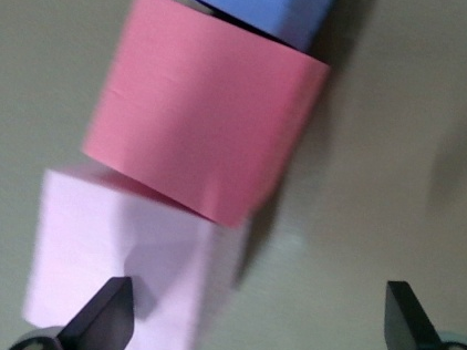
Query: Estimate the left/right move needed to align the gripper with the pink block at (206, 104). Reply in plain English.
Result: 0.6 in to the left to line up with the pink block at (206, 104).
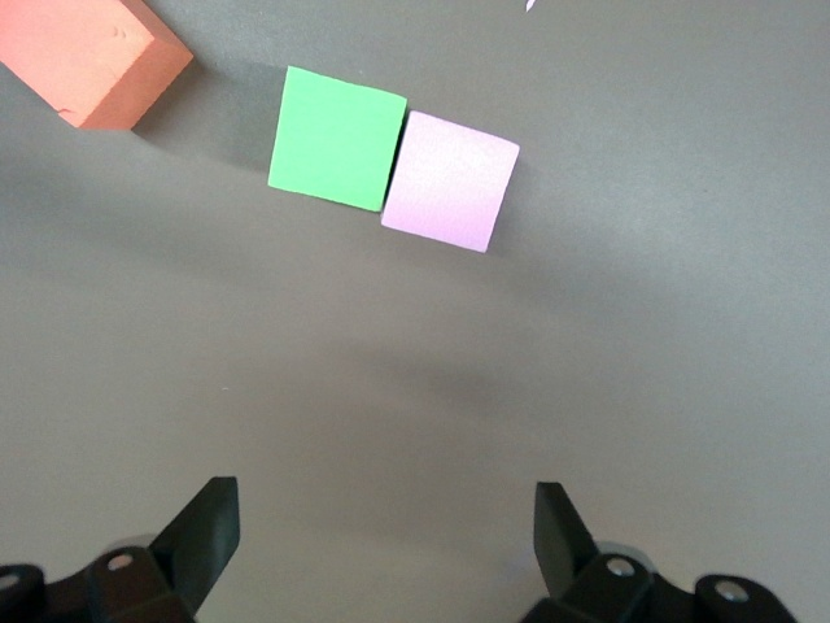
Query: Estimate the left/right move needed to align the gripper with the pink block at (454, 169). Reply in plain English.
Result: 1.1 in to the right to line up with the pink block at (454, 169).
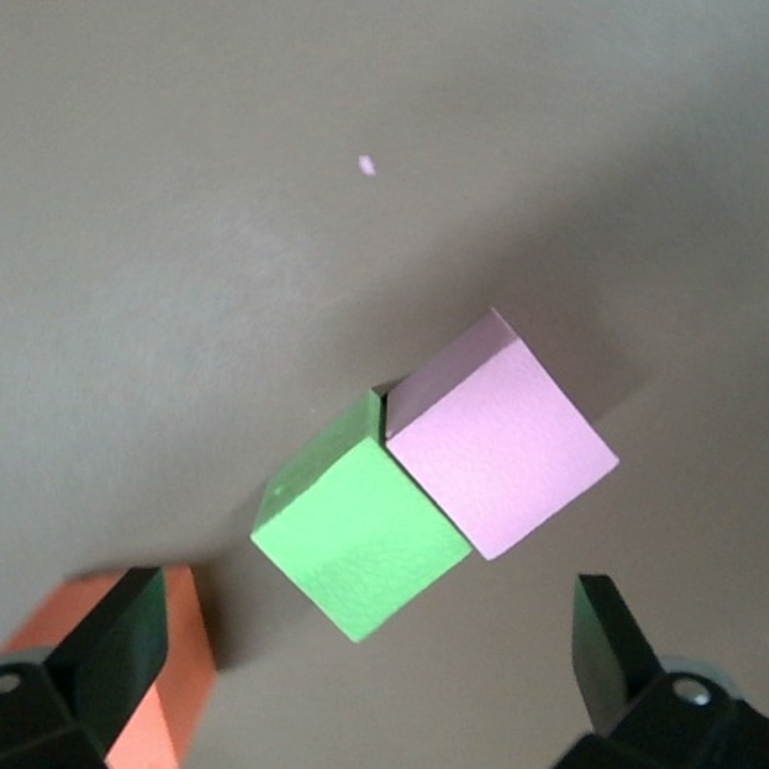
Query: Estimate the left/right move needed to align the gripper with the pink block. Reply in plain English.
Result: 1.4 in to the right to line up with the pink block.
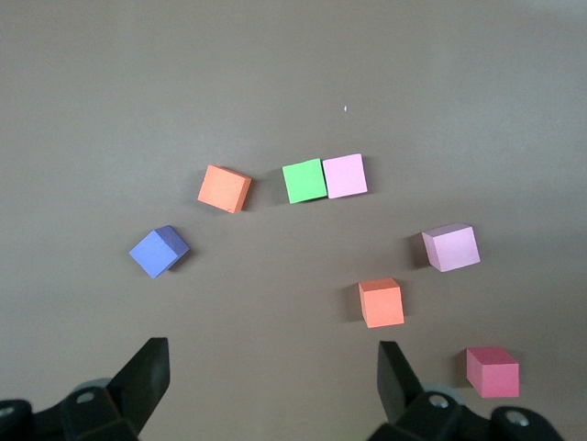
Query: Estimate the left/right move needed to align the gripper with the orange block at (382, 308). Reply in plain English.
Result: 5.9 in to the right to line up with the orange block at (382, 308).
